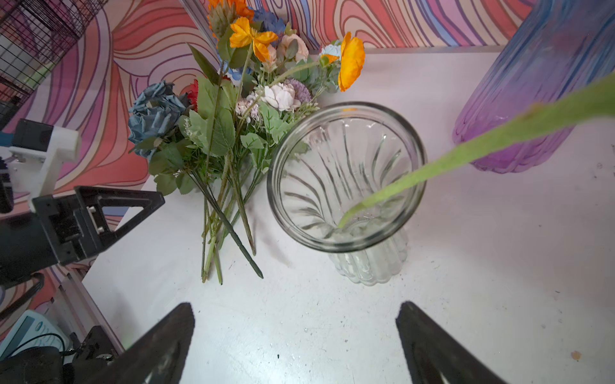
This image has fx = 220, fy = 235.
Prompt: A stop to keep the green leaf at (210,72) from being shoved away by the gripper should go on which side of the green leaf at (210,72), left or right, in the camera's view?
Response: left

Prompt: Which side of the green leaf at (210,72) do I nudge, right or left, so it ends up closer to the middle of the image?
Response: left

